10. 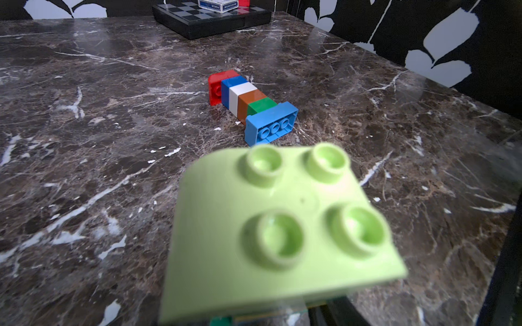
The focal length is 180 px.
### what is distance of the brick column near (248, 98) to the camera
21.9 centimetres

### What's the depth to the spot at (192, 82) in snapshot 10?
28.7 centimetres

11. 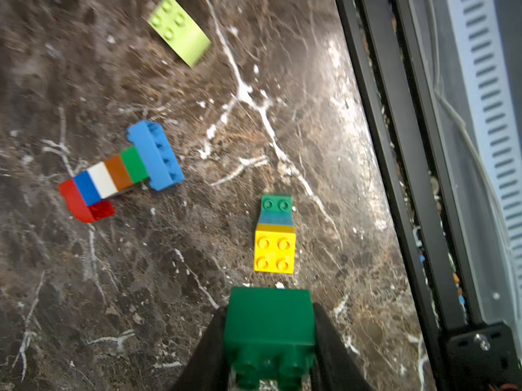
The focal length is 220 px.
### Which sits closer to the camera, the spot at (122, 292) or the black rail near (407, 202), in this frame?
the black rail near (407, 202)

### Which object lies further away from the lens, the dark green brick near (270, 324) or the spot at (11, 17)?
the spot at (11, 17)

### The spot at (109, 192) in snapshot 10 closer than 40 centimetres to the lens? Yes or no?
yes

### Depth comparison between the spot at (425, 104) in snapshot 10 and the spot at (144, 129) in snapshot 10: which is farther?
the spot at (425, 104) in snapshot 10

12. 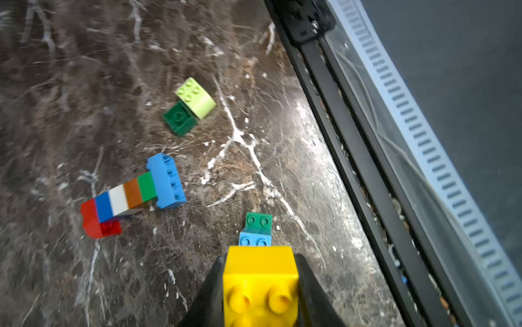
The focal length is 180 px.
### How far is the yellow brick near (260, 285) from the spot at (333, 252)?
18.5 centimetres

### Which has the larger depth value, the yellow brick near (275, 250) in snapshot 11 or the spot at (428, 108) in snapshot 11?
the spot at (428, 108) in snapshot 11

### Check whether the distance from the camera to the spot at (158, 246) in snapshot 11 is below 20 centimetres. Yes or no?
no

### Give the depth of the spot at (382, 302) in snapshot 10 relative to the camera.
13.0 centimetres

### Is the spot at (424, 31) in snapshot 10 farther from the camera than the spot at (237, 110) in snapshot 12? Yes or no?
yes

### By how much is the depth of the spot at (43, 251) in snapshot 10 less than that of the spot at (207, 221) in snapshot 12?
11.8 centimetres

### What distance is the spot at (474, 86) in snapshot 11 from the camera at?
20.8 centimetres

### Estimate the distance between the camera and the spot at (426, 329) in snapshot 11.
26.2 centimetres

